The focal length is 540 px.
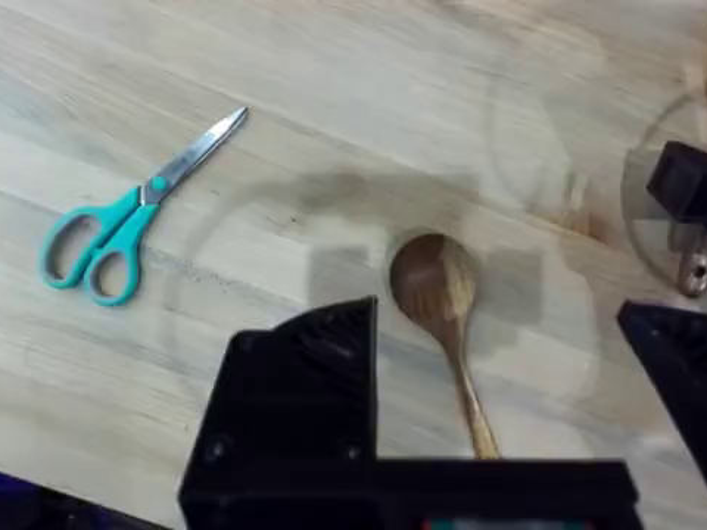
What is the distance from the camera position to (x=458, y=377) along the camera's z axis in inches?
17.63

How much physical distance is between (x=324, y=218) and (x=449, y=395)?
183 millimetres

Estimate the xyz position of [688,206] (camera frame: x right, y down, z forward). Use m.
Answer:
(0.223, -0.039, 0.347)

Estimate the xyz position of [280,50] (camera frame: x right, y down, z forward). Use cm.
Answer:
(-5.8, -17.2, 43.5)

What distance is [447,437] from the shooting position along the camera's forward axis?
455 millimetres

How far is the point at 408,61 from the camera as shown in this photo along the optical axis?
434mm

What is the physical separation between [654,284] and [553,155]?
14.1cm

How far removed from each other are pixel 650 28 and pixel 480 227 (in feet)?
0.697

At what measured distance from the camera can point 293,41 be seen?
43.4cm

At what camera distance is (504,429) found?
17.86 inches

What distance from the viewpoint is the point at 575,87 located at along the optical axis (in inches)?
17.06

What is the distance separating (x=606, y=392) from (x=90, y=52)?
50.8 centimetres

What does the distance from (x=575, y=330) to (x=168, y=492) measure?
371 mm

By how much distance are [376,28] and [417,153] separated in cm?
10.5

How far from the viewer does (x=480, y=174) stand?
1.441ft

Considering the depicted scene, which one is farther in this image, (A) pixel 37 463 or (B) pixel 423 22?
(A) pixel 37 463

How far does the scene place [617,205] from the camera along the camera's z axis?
439mm

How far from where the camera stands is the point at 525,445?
1.491 feet

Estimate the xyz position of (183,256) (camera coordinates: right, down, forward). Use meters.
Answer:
(-0.139, -0.007, 0.447)
